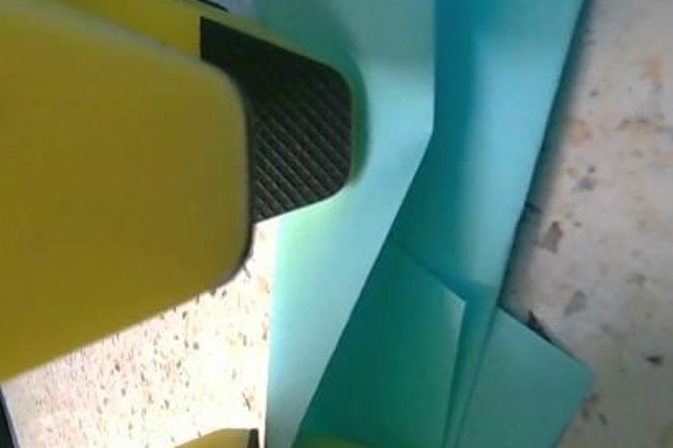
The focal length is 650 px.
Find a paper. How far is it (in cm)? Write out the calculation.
Pixel: (529, 391)
Edges: (472, 393), (564, 424)
Size in the image = √((564 - 472)² + (424 - 393)²) = 97 px
Real size ≈ 1.1 cm
Distance = focal length × real size / size in the image = 650 × 1.1 / 97 = 7.4 cm
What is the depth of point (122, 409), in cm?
19.1
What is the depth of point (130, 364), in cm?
18.3
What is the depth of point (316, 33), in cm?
8.8
